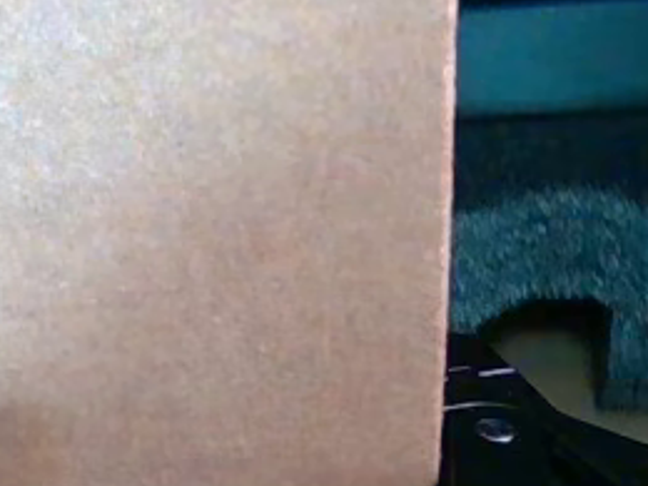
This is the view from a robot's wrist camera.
How far off is the spot at pixel column 542, row 68 from whoever took this picture? Use inches. Roughly is fine. Number only.
Answer: 16
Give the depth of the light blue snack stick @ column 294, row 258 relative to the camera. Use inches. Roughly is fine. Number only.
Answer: not in frame
